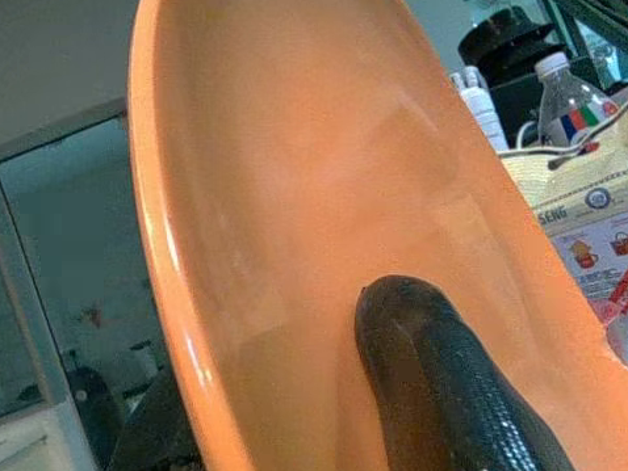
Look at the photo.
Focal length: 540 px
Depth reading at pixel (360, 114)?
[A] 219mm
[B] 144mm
[B]
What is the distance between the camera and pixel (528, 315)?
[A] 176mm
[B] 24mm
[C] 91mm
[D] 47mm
[A]
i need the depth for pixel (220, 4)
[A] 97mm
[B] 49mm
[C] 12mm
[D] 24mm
[A]
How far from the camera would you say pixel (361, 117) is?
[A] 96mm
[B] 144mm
[B]
